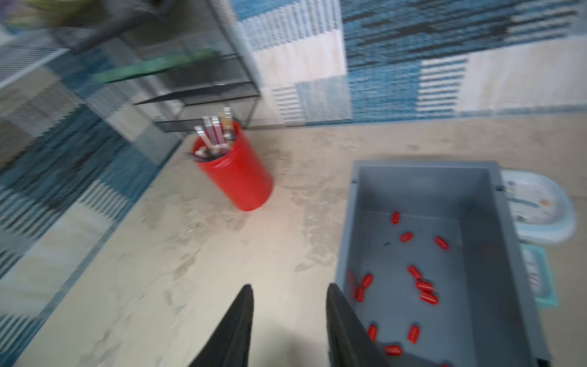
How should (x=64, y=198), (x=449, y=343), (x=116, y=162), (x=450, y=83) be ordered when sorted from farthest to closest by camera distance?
(x=116, y=162) > (x=64, y=198) > (x=450, y=83) > (x=449, y=343)

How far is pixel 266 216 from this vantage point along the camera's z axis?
0.441 meters

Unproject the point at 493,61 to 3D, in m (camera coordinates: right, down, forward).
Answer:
(0.351, -0.193, 0.355)

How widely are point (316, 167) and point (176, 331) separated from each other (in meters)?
0.397

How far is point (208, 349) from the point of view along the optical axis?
6.2cm

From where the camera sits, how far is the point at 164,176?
67.5 cm

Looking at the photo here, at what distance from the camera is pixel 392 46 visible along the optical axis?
38.9 centimetres

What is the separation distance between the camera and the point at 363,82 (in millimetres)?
457

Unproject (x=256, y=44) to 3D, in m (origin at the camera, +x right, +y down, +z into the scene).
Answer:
(-0.078, -0.294, 0.474)

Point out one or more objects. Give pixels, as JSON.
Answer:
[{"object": "grey bin", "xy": [426, 165]}]

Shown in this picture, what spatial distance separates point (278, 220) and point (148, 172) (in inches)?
22.28

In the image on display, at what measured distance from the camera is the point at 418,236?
319 millimetres

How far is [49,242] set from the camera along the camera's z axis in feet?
1.722

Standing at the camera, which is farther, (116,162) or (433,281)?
(116,162)

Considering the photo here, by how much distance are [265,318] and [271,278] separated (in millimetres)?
57

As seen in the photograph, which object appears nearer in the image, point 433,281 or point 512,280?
point 512,280

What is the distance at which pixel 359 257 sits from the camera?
0.301 m

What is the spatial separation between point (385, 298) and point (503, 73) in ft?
1.366
